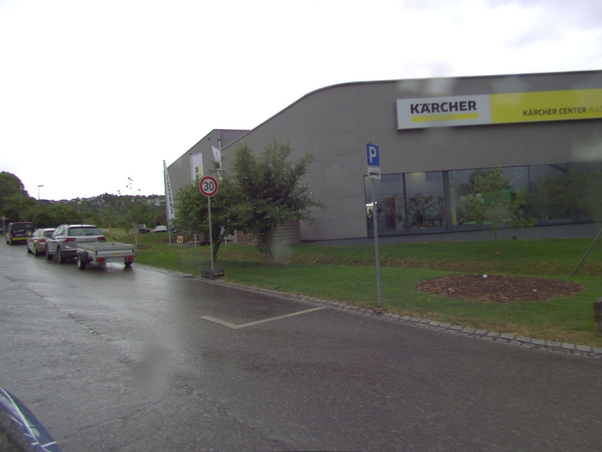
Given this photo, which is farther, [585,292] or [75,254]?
[75,254]

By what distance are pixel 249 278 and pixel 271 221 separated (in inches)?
100

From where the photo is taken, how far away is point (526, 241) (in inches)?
682

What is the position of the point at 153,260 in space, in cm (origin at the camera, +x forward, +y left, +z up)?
(1698, 655, -149)

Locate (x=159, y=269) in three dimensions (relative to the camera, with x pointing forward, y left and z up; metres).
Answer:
(14.02, 5.20, -1.57)

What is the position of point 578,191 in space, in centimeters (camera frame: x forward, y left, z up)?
(2251, -1716, 209)

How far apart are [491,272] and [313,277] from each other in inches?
211

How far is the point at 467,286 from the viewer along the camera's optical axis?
28.0ft

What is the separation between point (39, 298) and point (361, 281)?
24.7 ft

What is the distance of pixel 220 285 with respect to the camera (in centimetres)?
1032

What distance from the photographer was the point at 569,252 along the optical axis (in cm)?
1420

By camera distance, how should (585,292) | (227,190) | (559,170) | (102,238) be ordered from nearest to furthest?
(585,292) < (227,190) < (102,238) < (559,170)

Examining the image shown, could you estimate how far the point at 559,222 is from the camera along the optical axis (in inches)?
744

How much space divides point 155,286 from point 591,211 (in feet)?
68.8

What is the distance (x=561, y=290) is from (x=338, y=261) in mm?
8671

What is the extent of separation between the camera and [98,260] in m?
13.3

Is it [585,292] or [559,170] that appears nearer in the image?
[585,292]

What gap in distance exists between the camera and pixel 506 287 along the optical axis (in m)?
8.26

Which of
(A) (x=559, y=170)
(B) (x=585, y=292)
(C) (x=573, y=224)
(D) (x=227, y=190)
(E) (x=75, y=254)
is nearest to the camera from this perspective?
(B) (x=585, y=292)

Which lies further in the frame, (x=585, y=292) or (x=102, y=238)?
(x=102, y=238)

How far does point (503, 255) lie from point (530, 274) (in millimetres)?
3897

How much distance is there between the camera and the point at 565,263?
1298cm

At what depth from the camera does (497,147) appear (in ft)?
62.0
